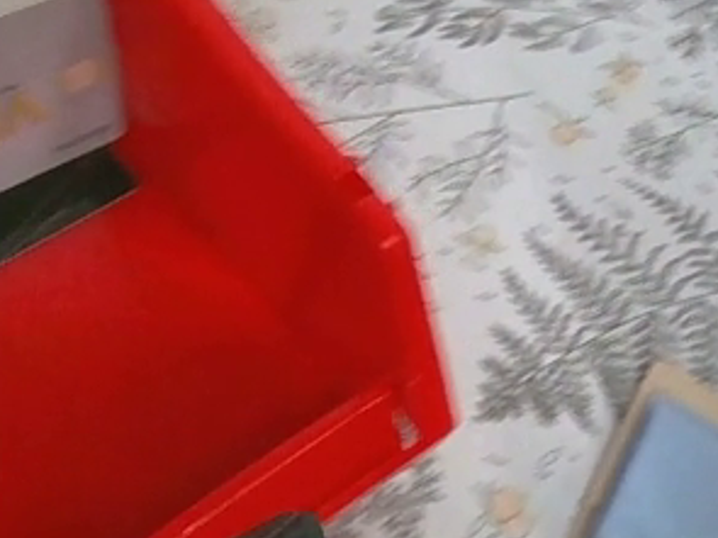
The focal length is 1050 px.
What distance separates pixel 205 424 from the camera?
0.30 m

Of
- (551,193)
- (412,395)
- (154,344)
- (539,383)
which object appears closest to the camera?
(412,395)

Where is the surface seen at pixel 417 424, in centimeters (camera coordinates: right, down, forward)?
(1.6, 4.1, 28.0)

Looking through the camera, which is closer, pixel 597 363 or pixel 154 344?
pixel 154 344

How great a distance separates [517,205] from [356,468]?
126mm

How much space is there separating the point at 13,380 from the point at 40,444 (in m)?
0.02

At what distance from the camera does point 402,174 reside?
1.169 feet

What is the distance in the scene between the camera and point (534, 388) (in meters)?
0.33

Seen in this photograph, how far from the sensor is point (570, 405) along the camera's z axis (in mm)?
332

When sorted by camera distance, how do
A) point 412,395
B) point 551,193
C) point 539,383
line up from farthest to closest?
point 551,193 > point 539,383 > point 412,395

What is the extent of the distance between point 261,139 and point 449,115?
0.12 m

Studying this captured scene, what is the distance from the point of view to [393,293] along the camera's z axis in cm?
25.9

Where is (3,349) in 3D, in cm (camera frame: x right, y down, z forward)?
(-9.1, 2.3, 30.4)

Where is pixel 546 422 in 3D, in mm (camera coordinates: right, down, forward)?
(59, 48, 328)

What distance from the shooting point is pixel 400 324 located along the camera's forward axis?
10.38 inches

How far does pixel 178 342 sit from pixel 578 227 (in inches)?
5.45

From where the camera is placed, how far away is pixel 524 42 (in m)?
0.39

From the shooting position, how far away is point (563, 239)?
359 millimetres

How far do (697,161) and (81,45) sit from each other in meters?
0.21

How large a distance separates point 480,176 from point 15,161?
13.9 centimetres

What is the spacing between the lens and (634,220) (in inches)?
14.51

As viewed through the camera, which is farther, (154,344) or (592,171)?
(592,171)
